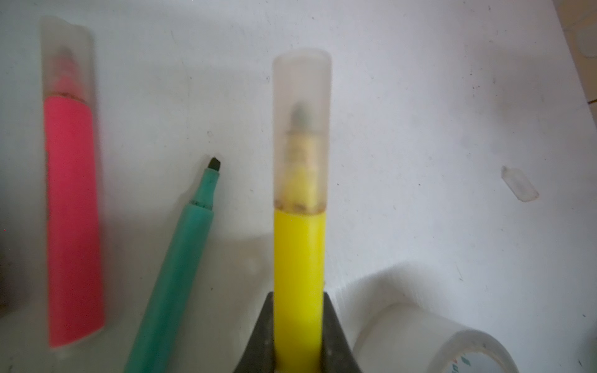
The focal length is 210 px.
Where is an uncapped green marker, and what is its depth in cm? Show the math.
Position in the image: (174, 274)
Endpoints: (162, 263), (195, 274)
Size in the image = √((195 − 162)² + (274 − 263)²) = 35 px
True size ≈ 1.6 cm
Distance = focal length × true size / size in the image = 210 × 1.6 / 35 = 9.6 cm
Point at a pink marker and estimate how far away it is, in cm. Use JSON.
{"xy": [72, 210], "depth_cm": 8.6}
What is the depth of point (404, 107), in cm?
18.4
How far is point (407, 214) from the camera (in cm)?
16.4
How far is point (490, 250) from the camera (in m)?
0.196
